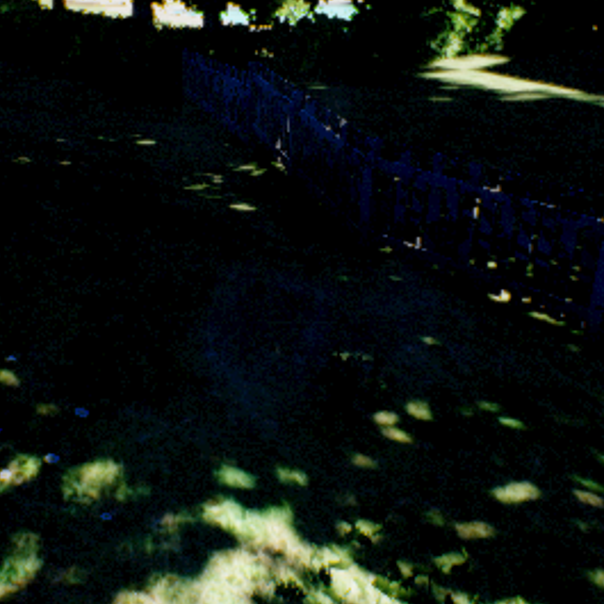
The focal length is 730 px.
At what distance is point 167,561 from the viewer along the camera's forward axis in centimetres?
340

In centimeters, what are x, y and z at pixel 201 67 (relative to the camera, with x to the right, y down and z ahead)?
(-229, -536, 1587)

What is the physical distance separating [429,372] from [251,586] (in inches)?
99.1

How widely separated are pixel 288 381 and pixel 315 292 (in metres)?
1.55

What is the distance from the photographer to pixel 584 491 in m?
4.52

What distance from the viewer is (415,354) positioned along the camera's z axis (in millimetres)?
5694

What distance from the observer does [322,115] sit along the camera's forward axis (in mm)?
8617

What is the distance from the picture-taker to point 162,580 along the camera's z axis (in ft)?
10.8

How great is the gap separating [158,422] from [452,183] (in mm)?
3929

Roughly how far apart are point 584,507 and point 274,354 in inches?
84.5

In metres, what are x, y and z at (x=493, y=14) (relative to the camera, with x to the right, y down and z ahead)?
(7.92, -12.01, 29.08)

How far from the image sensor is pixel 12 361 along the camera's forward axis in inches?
179

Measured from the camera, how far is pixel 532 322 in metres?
6.60

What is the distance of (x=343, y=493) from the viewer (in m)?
4.08

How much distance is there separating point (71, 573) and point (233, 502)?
2.80ft

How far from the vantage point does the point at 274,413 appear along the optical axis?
4.59m

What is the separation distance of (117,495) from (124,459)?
0.85ft

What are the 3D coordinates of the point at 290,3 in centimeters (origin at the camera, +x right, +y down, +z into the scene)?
(-47, -1168, 2704)
